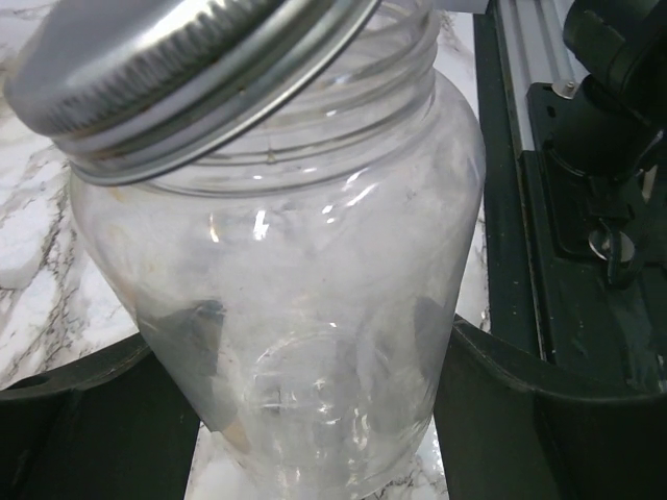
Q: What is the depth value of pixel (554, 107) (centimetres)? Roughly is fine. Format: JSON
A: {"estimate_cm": 37}
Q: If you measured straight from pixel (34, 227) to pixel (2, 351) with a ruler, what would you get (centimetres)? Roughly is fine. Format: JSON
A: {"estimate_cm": 10}
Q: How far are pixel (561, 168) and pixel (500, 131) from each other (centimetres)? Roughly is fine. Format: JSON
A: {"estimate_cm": 7}
